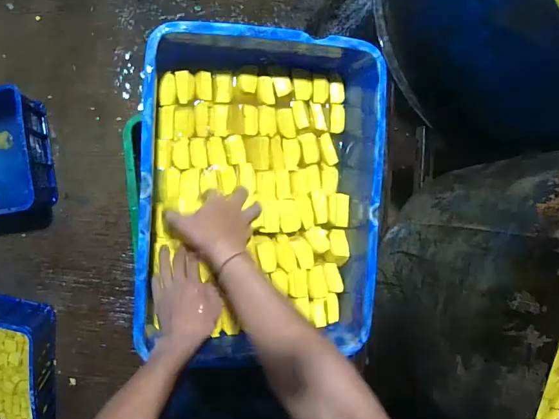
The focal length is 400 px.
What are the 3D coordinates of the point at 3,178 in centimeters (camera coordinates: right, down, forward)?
(-84.7, -8.9, 101.4)

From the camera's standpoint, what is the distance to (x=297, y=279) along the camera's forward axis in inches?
25.57

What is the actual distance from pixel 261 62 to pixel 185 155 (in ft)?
0.646

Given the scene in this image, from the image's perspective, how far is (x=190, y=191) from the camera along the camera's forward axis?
0.613m

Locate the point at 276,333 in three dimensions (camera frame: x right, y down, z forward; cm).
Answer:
(-0.1, 11.9, 37.2)

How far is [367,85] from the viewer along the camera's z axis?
613 mm

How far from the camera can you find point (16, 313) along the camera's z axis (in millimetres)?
1045

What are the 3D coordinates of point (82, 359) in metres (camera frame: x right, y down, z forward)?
(-0.678, 0.545, 1.215)

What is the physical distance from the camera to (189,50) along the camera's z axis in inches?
22.77

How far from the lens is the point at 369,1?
0.791 m

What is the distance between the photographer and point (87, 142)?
3.889 feet

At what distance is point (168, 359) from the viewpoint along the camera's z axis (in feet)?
1.435

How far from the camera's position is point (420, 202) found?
0.756m
